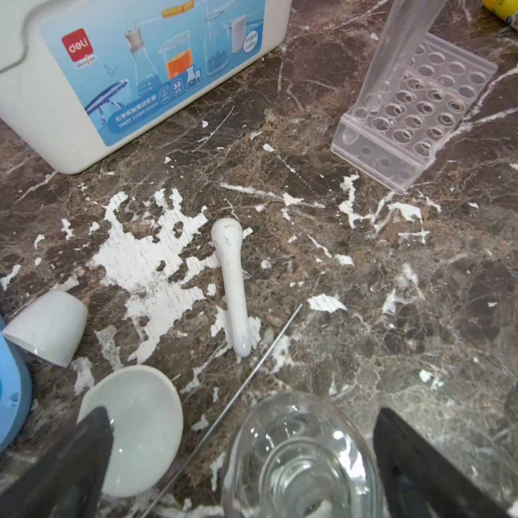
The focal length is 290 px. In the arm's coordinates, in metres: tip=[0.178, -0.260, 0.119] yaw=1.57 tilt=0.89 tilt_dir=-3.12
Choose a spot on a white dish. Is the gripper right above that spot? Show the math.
White dish: pixel (144, 431)
Going straight down, the gripper lands at: (240, 411)
Offset right in the image ≈ -0.058 m
Offset up in the image ≈ -0.009 m
Image right, in the arm's axes = (cos(yaw), sin(yaw)) = (cos(1.57), sin(1.57)) = (0.001, 1.000)
Image up, in the arm's axes = (-sin(yaw), cos(yaw)) = (-1.000, 0.001)
Move = offset right × image right + offset up × image up = -0.058 × (0.001, 1.000) + (-0.009) × (-1.000, 0.001) = (0.009, -0.058) m
Goal = tip + move = (0.178, -0.260) + (0.009, -0.058) = (0.187, -0.318) m
Length of the move = √(0.009² + (-0.058)²) = 0.059 m
Lined up (within 0.02 m)? 0.059 ≥ 0.02, so no
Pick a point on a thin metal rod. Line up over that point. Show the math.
Thin metal rod: pixel (240, 390)
Going straight down, the gripper lands at: (240, 411)
Offset right in the image ≈ 0.001 m
Offset up in the image ≈ 0.012 m
Image right, in the arm's axes = (cos(yaw), sin(yaw)) = (cos(1.57), sin(1.57)) = (0.001, 1.000)
Image up, in the arm's axes = (-sin(yaw), cos(yaw)) = (-1.000, 0.001)
Move = offset right × image right + offset up × image up = 0.001 × (0.001, 1.000) + 0.012 × (-1.000, 0.001) = (-0.012, 0.001) m
Goal = tip + move = (0.178, -0.260) + (-0.012, 0.001) = (0.166, -0.259) m
Length of the move = √((-0.012)² + 0.001²) = 0.012 m
Lined up before moving (within 0.02 m)? 0.012 < 0.02, so yes
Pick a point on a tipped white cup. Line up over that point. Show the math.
Tipped white cup: pixel (46, 325)
Going straight down, the gripper lands at: (240, 411)
Offset right in the image ≈ -0.121 m
Offset up in the image ≈ 0.048 m
Image right, in the arm's axes = (cos(yaw), sin(yaw)) = (cos(1.57), sin(1.57)) = (0.001, 1.000)
Image up, in the arm's axes = (-sin(yaw), cos(yaw)) = (-1.000, 0.001)
Move = offset right × image right + offset up × image up = -0.121 × (0.001, 1.000) + 0.048 × (-1.000, 0.001) = (-0.048, -0.121) m
Goal = tip + move = (0.178, -0.260) + (-0.048, -0.121) = (0.130, -0.381) m
Length of the move = √((-0.048)² + (-0.121)²) = 0.130 m
Lined up before moving (within 0.02 m)? 0.130 ≥ 0.02, so no
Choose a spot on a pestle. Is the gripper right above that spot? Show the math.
Pestle: pixel (235, 287)
Going straight down, the gripper lands at: (240, 411)
Offset right in the image ≈ -0.002 m
Offset up in the image ≈ 0.077 m
Image right, in the arm's axes = (cos(yaw), sin(yaw)) = (cos(1.57), sin(1.57)) = (0.001, 1.000)
Image up, in the arm's axes = (-sin(yaw), cos(yaw)) = (-1.000, 0.001)
Move = offset right × image right + offset up × image up = -0.002 × (0.001, 1.000) + 0.077 × (-1.000, 0.001) = (-0.077, -0.002) m
Goal = tip + move = (0.178, -0.260) + (-0.077, -0.002) = (0.101, -0.262) m
Length of the move = √((-0.077)² + (-0.002)²) = 0.077 m
Lined up (within 0.02 m)? 0.077 ≥ 0.02, so no
